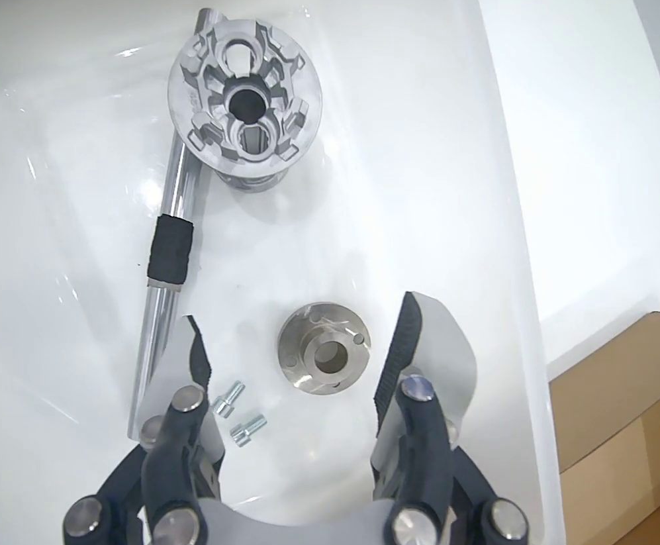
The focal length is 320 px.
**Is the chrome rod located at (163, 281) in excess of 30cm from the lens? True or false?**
False

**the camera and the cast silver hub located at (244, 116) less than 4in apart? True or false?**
False

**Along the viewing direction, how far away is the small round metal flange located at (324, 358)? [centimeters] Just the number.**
19.0

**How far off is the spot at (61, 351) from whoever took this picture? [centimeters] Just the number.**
16.4

